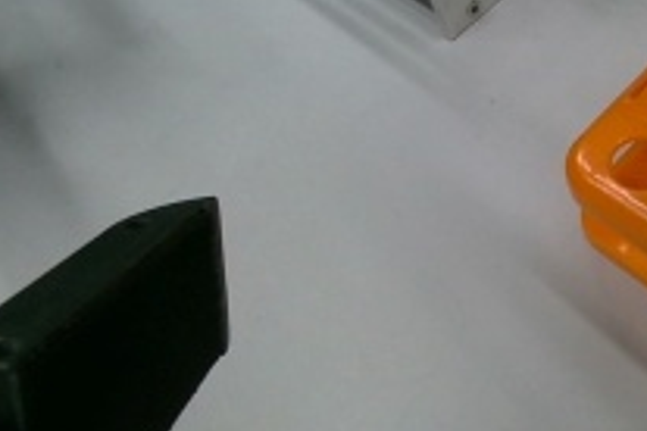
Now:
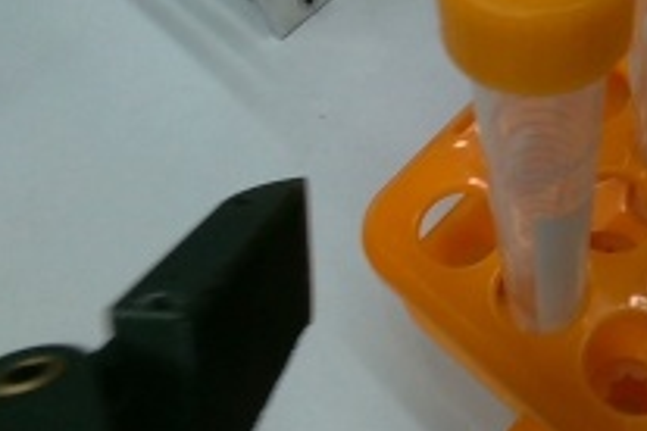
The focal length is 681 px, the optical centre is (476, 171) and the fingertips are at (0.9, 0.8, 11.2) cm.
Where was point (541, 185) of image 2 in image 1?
out of view
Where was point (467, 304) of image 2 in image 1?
out of view
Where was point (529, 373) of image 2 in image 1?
out of view
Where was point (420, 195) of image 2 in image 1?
[609, 140]
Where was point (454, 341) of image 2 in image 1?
[635, 248]
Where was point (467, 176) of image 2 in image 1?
[640, 129]
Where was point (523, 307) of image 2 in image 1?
out of view
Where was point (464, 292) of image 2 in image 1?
out of view
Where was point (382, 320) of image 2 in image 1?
[558, 246]
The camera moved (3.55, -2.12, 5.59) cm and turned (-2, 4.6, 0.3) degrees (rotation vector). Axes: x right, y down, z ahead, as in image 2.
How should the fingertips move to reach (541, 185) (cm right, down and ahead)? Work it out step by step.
In image 1: out of view, so can't triangulate
Depth by eye ≈ 9.0 cm
Right of the camera = (x − centre x) × depth ÷ focal length = (541 − 476) × 9.0 ÷ 681 = 0.9 cm
Down from the camera = (y − centre y) × depth ÷ focal length = (185 − 171) × 9.0 ÷ 681 = 0.2 cm
From the fingertips = (right, down, depth) − fingertips = (0.9, 0.2, 9.0) − (0.9, 0.8, 11.2) = (0.0, -0.6, -2.2) cm
Between the fingers? maybe
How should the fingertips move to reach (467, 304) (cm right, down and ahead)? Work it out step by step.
In image 1: out of view, so can't triangulate
Depth by eye ≈ 13.6 cm
Right of the camera = (x − centre x) × depth ÷ focal length = (467 − 476) × 13.6 ÷ 681 = -0.2 cm
Down from the camera = (y − centre y) × depth ÷ focal length = (304 − 171) × 13.6 ÷ 681 = 2.7 cm
From the fingertips = (right, down, depth) − fingertips = (-0.2, 2.7, 13.6) − (0.9, 0.8, 11.2) = (-1.1, 1.9, 2.4) cm
Between the fingers? no
